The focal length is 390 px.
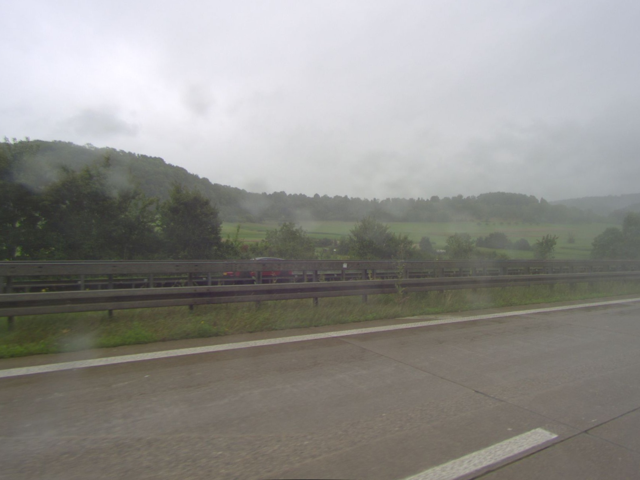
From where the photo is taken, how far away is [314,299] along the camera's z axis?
27.5ft

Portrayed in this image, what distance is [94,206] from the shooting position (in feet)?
91.9

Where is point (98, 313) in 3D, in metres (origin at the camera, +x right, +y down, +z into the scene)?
(-3.63, 1.16, 6.34)

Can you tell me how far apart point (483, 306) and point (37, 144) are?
2993 cm

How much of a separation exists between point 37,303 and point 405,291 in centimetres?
735

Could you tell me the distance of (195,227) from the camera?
3106 cm

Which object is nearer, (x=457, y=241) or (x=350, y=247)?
(x=350, y=247)

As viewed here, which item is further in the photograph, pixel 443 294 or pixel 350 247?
pixel 350 247

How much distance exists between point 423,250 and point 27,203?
37389 mm

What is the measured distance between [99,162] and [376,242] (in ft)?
86.6

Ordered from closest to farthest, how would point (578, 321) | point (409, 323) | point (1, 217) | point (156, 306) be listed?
1. point (156, 306)
2. point (409, 323)
3. point (578, 321)
4. point (1, 217)

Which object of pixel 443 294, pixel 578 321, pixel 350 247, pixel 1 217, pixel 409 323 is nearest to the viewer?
pixel 409 323

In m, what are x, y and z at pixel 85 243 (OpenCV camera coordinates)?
(-16.29, 0.22, 26.84)

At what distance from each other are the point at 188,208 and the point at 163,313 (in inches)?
1031

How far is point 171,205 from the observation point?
2996 centimetres

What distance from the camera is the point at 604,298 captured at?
38.9ft

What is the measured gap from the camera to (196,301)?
6809 millimetres

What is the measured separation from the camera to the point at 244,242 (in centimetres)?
3526

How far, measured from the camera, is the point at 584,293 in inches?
507

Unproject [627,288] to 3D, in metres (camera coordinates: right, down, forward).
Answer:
(11.24, 1.69, 14.72)

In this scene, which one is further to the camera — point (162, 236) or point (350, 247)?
point (350, 247)

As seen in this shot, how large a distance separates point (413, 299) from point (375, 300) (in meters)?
0.94

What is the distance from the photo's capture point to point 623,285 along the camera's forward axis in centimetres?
1471
